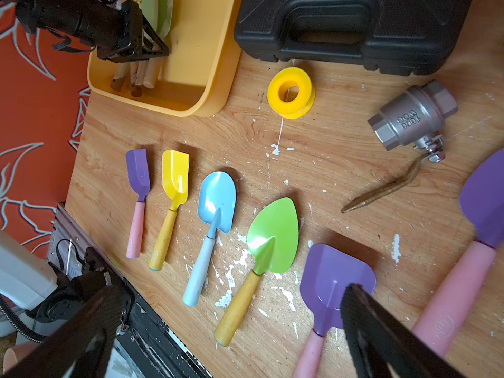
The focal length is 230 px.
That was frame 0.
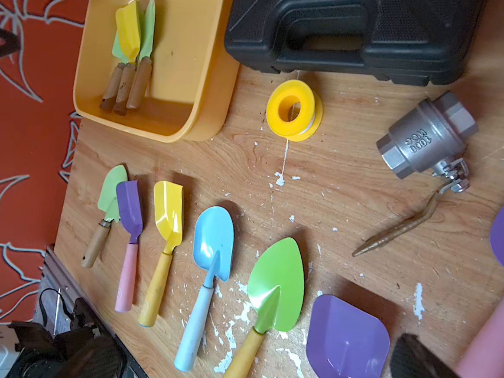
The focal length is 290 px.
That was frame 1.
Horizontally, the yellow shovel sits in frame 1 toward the left.
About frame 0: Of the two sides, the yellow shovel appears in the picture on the left.
